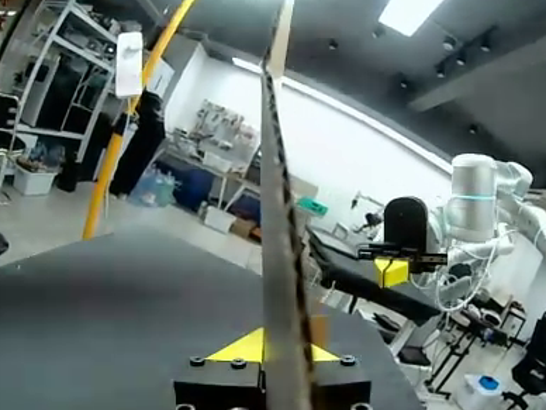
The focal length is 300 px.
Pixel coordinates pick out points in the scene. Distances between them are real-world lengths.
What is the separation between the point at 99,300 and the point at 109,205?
3027 millimetres

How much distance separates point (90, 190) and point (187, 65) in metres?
2.532

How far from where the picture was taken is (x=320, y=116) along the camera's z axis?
15.853ft

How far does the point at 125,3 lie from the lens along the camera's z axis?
3.470 m

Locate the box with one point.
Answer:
(275,174)

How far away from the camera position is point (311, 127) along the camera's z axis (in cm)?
484.6

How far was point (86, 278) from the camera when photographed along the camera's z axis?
367 mm

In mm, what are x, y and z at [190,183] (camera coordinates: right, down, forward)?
(-1249, -330, 4401)

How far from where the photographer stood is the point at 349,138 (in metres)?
4.851

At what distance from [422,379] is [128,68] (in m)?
2.328

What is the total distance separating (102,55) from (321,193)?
3.830 m

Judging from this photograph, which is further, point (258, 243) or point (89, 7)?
point (258, 243)

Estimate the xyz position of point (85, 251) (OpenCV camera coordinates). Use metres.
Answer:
(-0.324, 0.076, 0.435)

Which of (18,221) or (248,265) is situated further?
(248,265)

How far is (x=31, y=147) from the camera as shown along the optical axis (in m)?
2.098

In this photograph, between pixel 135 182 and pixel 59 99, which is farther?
pixel 135 182

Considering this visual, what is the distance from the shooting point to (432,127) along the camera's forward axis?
4.410 meters

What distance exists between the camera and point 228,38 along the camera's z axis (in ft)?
14.498
